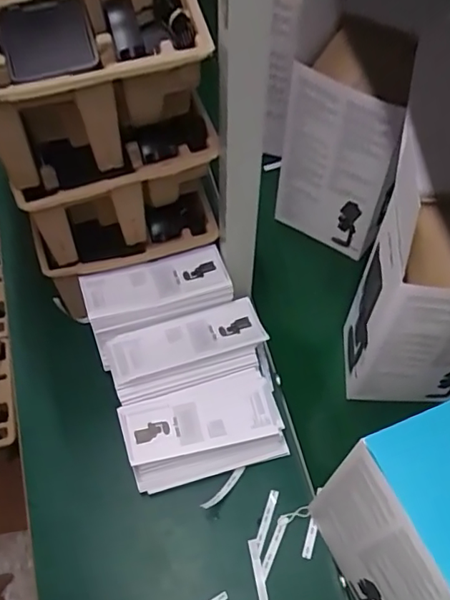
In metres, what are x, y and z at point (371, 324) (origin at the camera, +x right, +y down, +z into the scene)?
(0.164, 0.039, 0.609)

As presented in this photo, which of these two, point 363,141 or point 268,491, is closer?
point 268,491

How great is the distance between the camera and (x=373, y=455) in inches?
15.77

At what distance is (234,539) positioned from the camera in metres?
0.562

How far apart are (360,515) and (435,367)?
24.4 cm

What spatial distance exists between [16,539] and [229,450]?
0.920 meters

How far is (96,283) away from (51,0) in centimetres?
26.5

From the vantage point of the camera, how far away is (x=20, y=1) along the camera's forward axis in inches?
23.66

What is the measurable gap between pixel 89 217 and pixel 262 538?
451mm

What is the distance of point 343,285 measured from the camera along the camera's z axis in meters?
0.889

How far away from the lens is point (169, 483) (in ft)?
1.975

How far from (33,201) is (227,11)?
249 mm

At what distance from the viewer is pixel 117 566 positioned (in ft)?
1.777

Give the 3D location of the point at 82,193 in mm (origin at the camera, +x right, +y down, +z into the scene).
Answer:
(-150, -94, 613)

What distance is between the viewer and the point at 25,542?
1.221 meters

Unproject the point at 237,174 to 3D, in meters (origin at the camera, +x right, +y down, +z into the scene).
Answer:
(0.013, -0.120, 0.663)

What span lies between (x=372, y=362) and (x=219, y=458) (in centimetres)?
21.3

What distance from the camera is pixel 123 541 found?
0.560 m

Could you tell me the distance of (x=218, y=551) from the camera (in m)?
0.555
